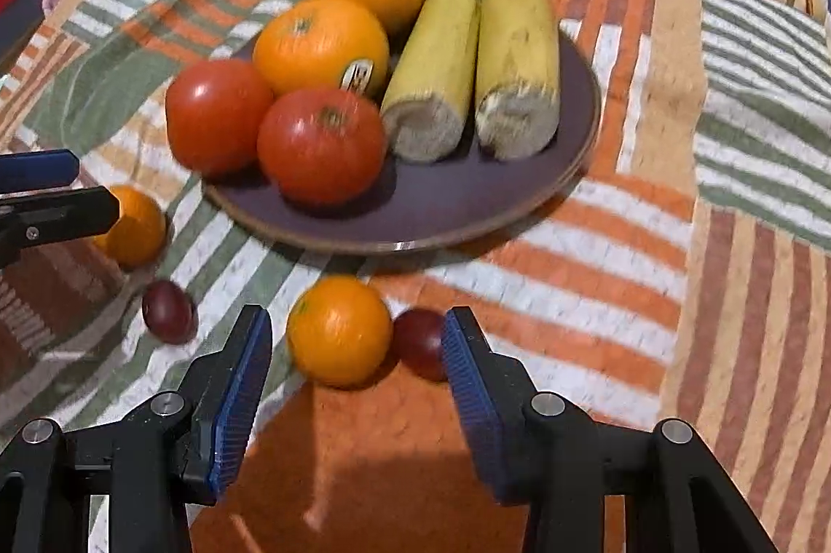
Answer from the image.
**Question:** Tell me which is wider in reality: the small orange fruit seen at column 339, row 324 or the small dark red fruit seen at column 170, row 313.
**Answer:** the small orange fruit

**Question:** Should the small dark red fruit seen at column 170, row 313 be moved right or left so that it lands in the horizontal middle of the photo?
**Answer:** right

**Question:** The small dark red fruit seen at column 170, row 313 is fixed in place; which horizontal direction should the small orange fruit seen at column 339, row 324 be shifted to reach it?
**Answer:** left

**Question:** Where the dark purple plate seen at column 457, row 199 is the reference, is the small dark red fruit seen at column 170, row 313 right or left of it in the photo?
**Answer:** left

